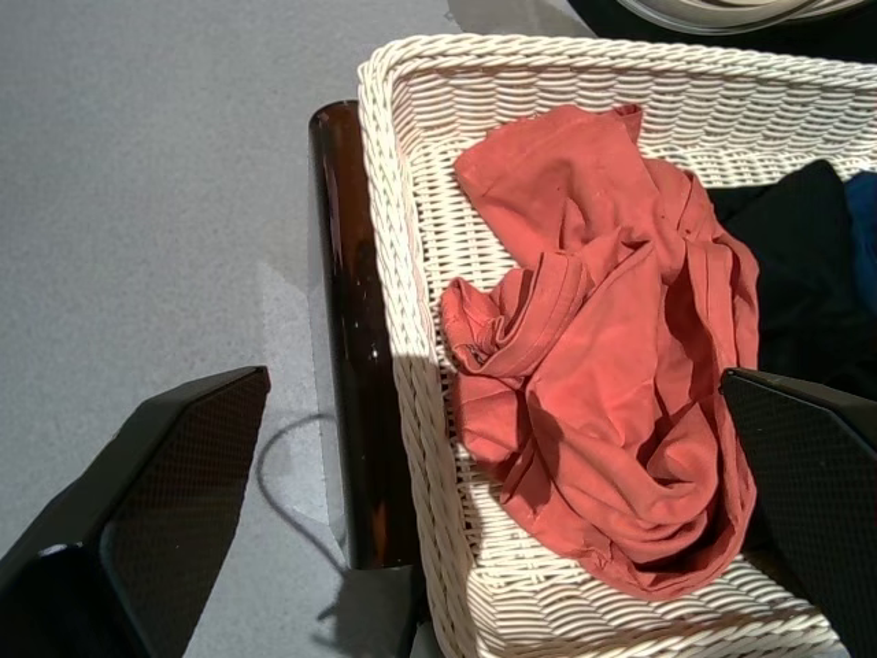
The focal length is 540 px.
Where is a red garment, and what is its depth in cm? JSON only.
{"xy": [592, 357], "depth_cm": 26.7}
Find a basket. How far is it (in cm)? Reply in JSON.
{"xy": [737, 117], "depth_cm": 36.0}
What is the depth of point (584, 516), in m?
0.248
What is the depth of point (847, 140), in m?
0.390
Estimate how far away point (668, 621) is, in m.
0.256
